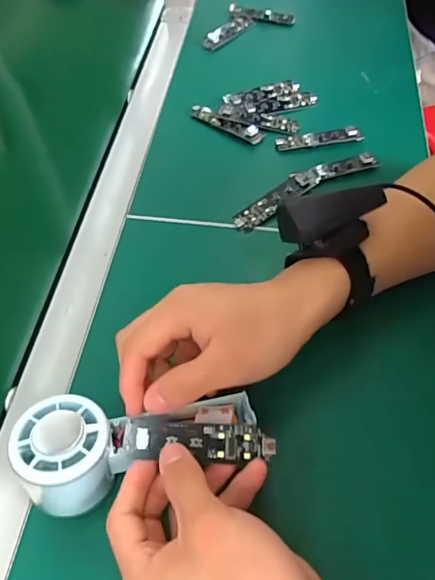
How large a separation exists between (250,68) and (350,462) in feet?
1.623

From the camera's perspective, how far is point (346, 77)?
1.878 feet

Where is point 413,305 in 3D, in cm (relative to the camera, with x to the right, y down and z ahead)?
(15.7, 1.3, 37.4)

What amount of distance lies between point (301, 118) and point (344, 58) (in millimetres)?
138

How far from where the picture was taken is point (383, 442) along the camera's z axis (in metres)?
0.347

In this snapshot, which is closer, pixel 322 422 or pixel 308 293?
pixel 308 293

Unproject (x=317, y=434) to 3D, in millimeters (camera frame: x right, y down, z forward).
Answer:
(77, 111, 355)

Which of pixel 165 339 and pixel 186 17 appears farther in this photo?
pixel 186 17

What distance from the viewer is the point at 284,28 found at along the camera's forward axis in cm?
64.9

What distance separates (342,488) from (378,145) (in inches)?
13.46

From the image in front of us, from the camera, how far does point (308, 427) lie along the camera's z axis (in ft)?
1.172

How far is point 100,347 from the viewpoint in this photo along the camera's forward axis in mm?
390

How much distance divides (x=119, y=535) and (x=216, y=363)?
0.353ft

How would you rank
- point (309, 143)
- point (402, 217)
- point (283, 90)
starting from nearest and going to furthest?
point (402, 217) < point (309, 143) < point (283, 90)

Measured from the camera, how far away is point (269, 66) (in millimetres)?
613

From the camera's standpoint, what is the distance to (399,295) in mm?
373

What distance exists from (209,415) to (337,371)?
11.9 centimetres

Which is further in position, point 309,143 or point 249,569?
point 309,143

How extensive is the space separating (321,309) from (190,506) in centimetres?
14.2

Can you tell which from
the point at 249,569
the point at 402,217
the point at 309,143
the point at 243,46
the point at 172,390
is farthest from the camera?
the point at 243,46

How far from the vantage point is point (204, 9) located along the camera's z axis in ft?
2.175

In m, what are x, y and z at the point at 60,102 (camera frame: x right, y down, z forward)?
(-0.546, -0.650, 1.609)

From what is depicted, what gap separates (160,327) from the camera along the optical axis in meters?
0.284
